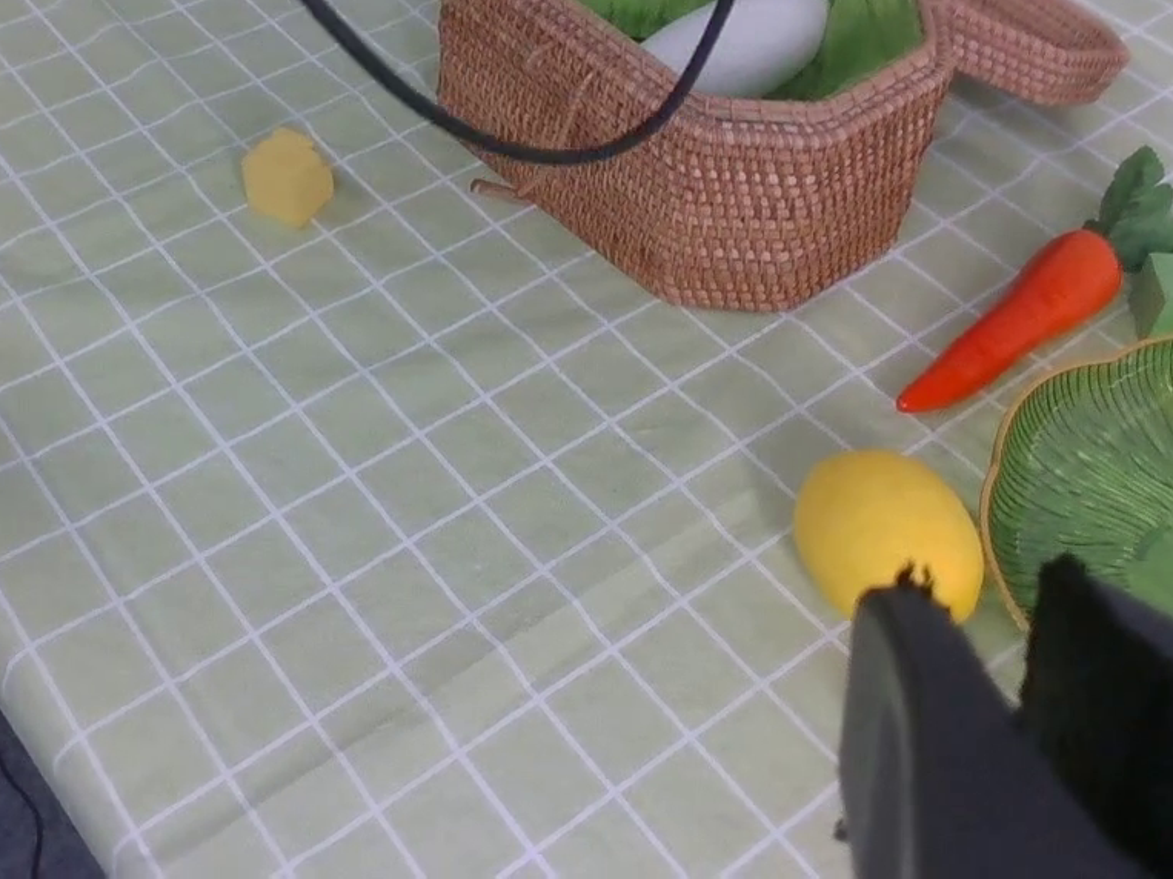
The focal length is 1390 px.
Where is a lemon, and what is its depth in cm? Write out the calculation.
Pixel: (889, 532)
Opposite edges: (792, 531), (978, 536)
Span in the image = √((978 − 792)² + (536 − 531)²) = 186 px
True span ≈ 7.2 cm
Distance from the camera = focal length × true span ÷ span in the image = 1390 × 7.2 ÷ 186 = 53.8 cm
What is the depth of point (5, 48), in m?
0.88
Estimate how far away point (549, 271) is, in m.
0.73
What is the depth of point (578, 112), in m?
0.69
